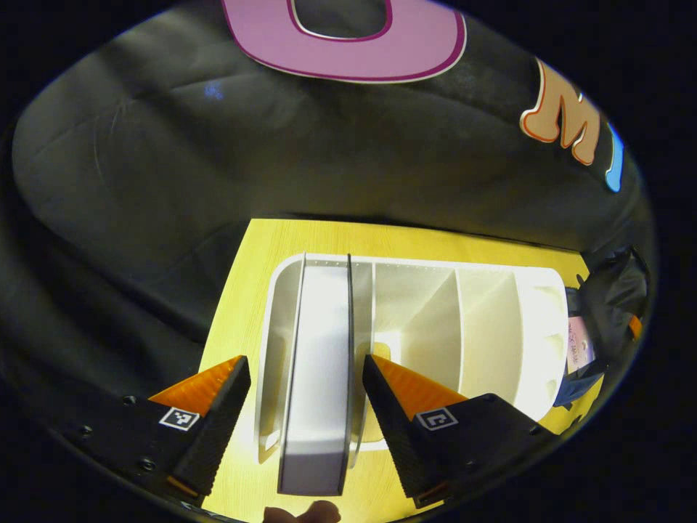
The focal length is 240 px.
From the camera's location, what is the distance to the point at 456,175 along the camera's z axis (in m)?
0.325

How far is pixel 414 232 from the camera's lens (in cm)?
47.6

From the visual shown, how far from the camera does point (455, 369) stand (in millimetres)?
179

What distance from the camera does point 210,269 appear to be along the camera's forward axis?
1.432 feet

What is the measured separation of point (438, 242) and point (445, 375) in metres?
0.337

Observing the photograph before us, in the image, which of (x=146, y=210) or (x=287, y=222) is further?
(x=287, y=222)

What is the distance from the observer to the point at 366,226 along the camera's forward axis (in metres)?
0.468

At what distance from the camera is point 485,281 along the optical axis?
0.226 m

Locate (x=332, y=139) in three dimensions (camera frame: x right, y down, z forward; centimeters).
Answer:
(-1.5, -19.3, 28.4)

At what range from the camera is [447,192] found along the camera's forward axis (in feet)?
1.193

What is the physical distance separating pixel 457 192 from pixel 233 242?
1.497 feet

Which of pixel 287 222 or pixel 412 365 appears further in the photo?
pixel 287 222

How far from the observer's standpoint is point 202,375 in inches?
3.74

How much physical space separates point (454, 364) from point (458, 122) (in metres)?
0.326

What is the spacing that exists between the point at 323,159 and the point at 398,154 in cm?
11.2

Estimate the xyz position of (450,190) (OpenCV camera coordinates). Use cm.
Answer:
(18.1, -13.6, 36.0)

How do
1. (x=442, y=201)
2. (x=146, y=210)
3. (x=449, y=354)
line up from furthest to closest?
(x=442, y=201) → (x=146, y=210) → (x=449, y=354)

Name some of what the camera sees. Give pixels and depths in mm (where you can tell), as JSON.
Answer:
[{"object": "book", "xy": [316, 378]}, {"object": "schoolbag", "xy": [614, 290]}, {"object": "white bookshelf", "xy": [497, 327], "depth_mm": 223}, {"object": "yellow bench", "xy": [251, 290], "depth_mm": 363}]
